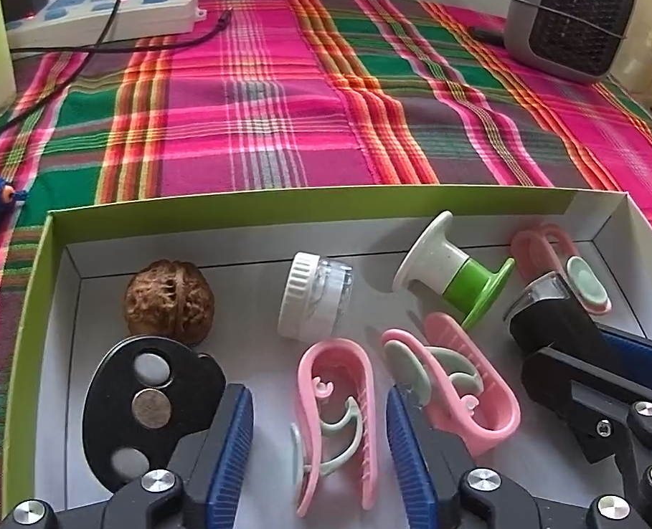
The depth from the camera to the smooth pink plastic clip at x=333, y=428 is 4.5 in.
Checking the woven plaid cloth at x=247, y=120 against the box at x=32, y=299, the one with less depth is the box.
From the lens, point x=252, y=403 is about 4.6 in away.
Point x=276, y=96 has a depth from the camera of 9.2 in.
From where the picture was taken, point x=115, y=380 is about 3.9 in away.
